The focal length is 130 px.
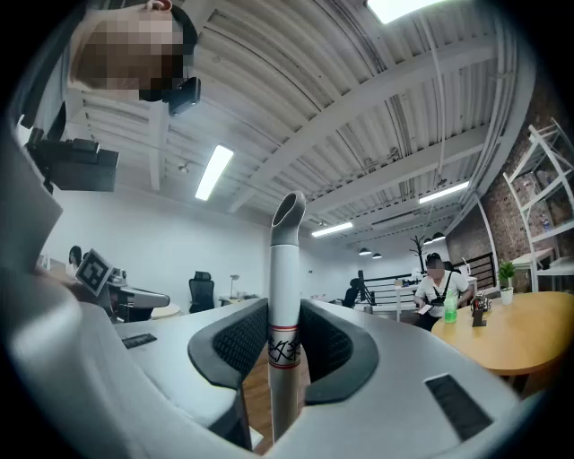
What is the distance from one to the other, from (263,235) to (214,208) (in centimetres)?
220.7

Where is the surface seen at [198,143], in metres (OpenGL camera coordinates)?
(-1.972, 1.902, -2.491)

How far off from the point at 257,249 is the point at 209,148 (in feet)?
12.804

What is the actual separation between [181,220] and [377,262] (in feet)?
33.579

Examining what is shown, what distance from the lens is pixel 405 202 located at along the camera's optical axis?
470.9cm

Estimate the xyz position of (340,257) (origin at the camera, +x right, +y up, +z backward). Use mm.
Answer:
(3770, -2083, -8882)

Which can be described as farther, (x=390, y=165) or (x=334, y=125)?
(x=390, y=165)

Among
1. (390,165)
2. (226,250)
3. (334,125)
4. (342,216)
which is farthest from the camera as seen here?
(342,216)

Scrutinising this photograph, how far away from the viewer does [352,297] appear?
308.1 cm

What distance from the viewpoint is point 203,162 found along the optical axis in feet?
9.923

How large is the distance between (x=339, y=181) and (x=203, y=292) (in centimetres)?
508.8

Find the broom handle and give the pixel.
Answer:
(285, 295)

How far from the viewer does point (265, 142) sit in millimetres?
2682

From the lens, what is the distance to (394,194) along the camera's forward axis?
14.364ft

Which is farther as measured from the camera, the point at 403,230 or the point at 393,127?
the point at 403,230

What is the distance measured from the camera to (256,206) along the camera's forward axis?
17.406 feet

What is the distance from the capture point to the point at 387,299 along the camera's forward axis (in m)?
5.737

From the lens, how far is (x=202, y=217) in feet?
13.344
